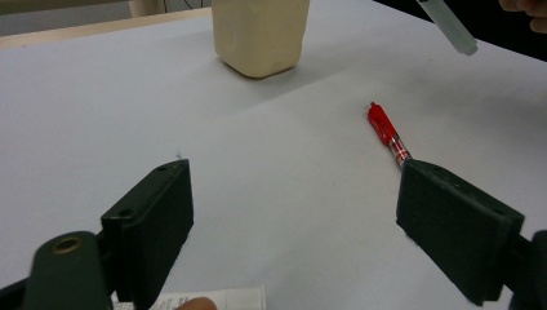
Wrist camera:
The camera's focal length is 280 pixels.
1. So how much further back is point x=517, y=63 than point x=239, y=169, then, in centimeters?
20.5 centimeters
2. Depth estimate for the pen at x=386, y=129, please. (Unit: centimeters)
25.7 centimeters
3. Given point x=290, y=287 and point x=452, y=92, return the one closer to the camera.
point x=290, y=287
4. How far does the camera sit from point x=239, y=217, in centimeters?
18.7 centimeters
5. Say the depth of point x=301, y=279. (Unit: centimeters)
16.1 centimeters
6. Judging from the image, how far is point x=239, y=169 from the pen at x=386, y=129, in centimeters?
14.0 centimeters
